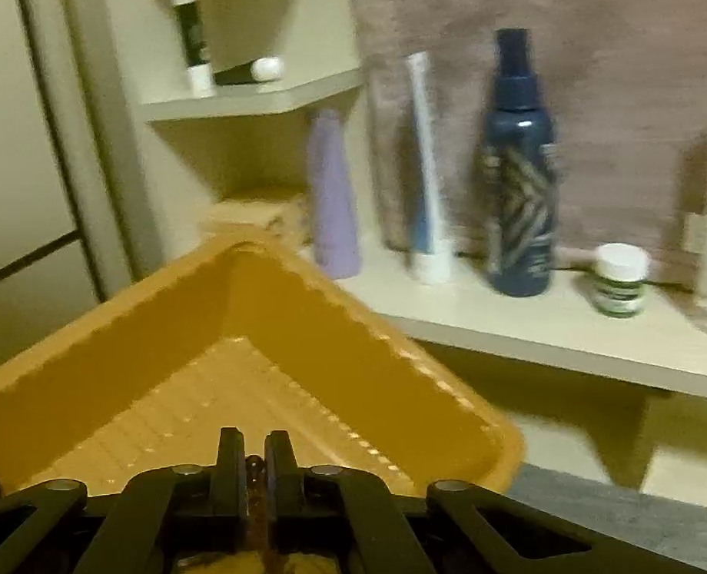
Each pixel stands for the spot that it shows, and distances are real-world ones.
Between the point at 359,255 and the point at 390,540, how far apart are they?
0.316 metres

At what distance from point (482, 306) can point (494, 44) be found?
15.3 cm

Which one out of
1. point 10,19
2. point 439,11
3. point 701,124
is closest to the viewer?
point 701,124

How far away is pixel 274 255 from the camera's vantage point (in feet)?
1.098

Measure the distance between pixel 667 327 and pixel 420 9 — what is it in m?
0.232

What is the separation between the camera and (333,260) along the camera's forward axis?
0.376m

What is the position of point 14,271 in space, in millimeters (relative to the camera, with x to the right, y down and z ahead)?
(-310, -16, 464)

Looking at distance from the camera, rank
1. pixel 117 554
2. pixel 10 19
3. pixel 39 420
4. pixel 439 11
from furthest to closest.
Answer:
pixel 10 19 > pixel 439 11 > pixel 39 420 > pixel 117 554

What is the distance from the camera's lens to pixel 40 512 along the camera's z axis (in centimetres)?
6.9

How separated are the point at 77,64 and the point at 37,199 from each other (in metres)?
0.138

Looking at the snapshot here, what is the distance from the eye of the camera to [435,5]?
314 millimetres

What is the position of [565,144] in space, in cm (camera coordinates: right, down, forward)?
(12.8, -8.3, 31.7)

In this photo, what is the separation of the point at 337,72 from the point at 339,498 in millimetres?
320

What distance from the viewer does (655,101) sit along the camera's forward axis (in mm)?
279

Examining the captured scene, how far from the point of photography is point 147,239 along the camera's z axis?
1.858 feet

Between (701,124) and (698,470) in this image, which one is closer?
(701,124)

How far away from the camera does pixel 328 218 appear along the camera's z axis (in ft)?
1.193

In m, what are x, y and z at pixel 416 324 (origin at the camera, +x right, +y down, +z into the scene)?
(0.036, 0.021, 0.328)

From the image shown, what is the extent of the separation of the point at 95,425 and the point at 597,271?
289 millimetres

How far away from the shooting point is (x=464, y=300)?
1.111 feet

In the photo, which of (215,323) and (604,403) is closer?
(215,323)

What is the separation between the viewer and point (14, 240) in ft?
1.503

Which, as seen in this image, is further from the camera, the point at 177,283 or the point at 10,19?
the point at 10,19
